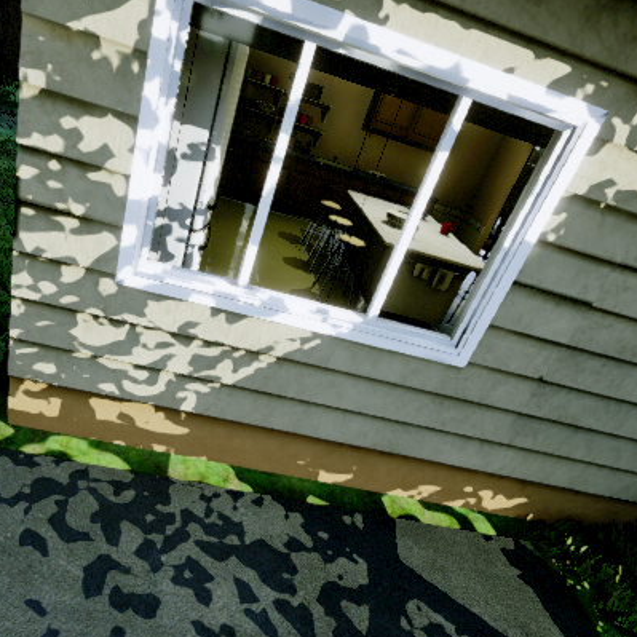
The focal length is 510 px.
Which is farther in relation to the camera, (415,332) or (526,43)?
(415,332)

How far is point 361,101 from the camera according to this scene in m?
7.98

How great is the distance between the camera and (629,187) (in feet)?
8.89

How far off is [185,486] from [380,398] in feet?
4.17

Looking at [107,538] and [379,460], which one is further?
[379,460]

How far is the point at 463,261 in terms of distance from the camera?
5.14 metres

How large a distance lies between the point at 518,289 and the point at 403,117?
5607mm

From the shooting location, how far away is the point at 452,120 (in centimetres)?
248

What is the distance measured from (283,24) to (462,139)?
6.82 m

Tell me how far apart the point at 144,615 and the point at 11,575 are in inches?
24.2

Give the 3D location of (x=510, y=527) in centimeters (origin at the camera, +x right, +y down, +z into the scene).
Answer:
(134, 149, 362)

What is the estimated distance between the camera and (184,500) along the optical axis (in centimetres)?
277

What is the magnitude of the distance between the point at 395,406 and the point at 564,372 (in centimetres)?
101

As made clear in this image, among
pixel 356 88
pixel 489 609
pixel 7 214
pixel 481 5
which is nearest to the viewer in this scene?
pixel 481 5

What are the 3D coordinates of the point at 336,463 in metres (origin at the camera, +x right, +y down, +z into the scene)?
(0.11, 0.96, 3.31)

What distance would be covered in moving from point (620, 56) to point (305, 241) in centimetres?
479

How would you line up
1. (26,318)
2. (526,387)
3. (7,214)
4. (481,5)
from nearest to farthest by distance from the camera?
(481,5) < (26,318) < (526,387) < (7,214)

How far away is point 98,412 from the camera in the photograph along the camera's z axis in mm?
2902

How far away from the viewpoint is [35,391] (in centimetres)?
279

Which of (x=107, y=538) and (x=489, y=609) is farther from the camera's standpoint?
(x=489, y=609)

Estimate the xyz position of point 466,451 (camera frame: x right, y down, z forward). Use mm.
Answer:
(957, 877, 3367)

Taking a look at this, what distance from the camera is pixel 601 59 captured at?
95.6 inches

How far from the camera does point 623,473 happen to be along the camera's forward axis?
364cm
